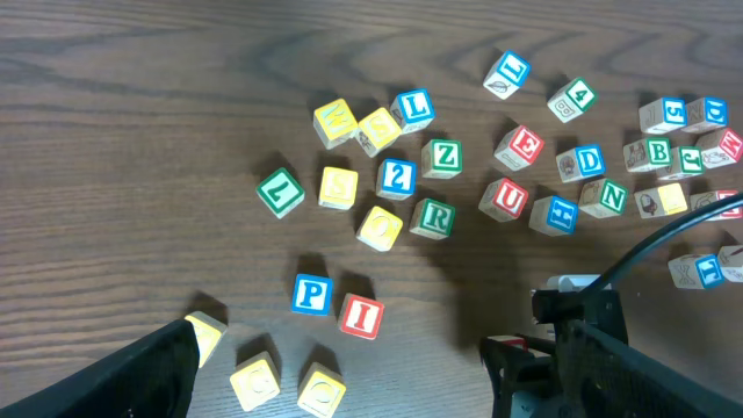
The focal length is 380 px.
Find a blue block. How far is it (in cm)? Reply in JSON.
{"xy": [314, 286], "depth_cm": 31.1}
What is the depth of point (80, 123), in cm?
32.4
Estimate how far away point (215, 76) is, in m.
0.353
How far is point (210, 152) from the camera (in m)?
0.341
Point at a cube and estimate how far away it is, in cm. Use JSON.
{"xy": [280, 191], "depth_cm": 31.7}
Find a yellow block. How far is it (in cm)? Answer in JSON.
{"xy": [253, 381], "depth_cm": 29.1}
